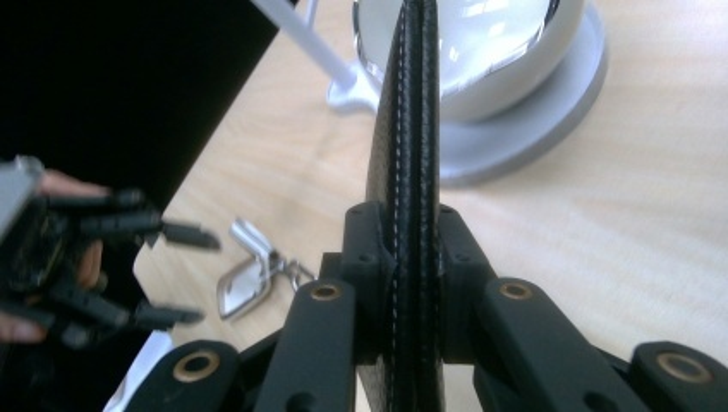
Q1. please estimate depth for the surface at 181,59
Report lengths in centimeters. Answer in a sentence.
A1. The surface at 181,59 lies at roughly 62 cm from the camera.

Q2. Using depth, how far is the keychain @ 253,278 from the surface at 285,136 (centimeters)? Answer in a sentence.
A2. Measured in 3D, the distance from the keychain @ 253,278 to the surface at 285,136 is 17 cm.

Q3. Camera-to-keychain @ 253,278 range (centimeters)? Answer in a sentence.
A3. In camera coordinates, the keychain @ 253,278 has a depth of 34 cm.

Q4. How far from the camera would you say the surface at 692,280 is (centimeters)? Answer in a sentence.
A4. In camera coordinates, the surface at 692,280 has a depth of 16 cm.

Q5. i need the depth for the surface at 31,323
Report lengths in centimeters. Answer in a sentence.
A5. From where the picture was taken, the surface at 31,323 is about 21 cm away.

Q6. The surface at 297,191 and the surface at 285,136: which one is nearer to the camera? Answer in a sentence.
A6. Of the surface at 285,136 and the surface at 297,191, the one nearer the lens is the surface at 297,191.

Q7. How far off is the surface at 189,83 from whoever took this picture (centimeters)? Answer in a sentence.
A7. The depth of the surface at 189,83 is 63 cm.

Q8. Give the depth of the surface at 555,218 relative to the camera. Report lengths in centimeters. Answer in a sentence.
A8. The z-distance from the camera to the surface at 555,218 is 21 cm.

